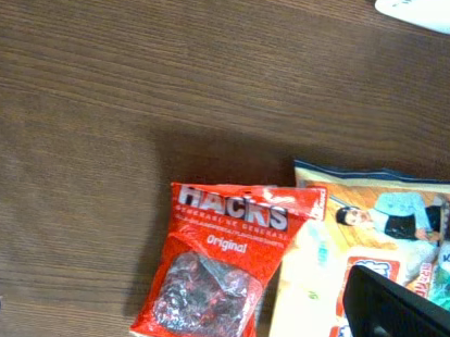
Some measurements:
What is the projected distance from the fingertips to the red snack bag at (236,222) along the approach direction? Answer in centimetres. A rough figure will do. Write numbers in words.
Sixteen centimetres.
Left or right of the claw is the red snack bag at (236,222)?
Right.
